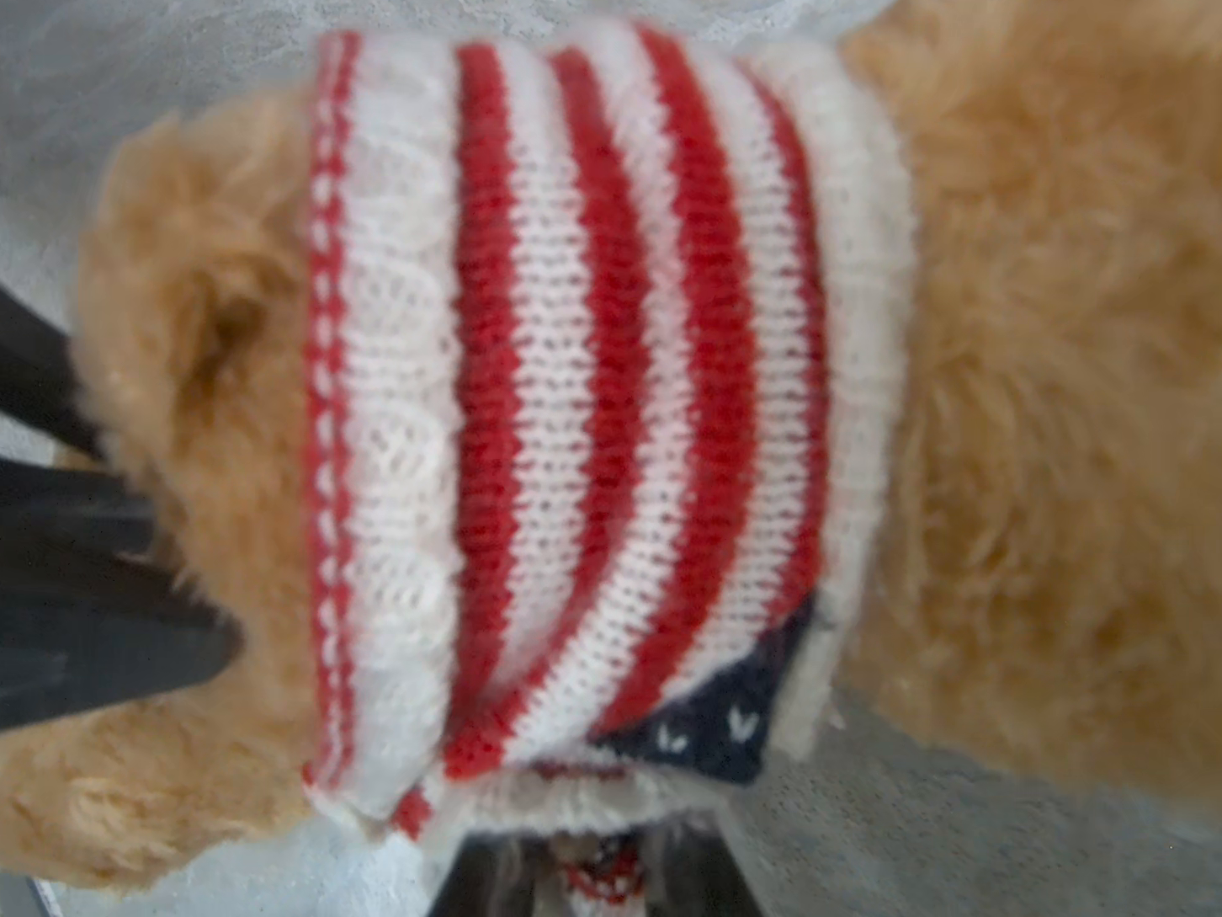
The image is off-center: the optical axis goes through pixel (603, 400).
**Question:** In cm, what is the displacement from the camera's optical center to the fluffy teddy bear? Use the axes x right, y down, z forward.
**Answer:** [4.4, -1.6, 6.0]

